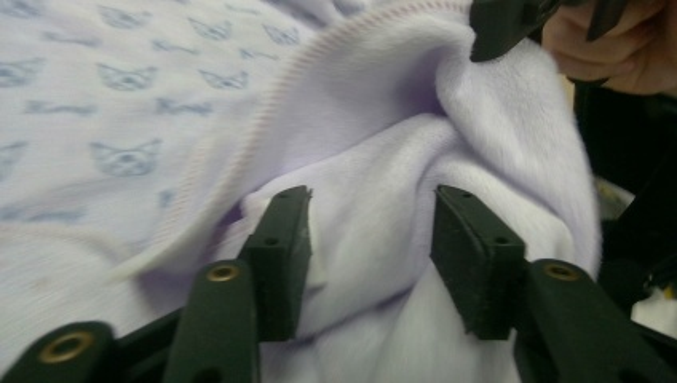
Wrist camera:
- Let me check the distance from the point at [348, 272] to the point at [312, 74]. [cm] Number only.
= 6.9
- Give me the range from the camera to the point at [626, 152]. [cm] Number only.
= 39.0
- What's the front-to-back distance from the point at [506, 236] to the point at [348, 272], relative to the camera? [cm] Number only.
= 3.4
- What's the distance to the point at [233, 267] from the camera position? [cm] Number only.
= 7.2
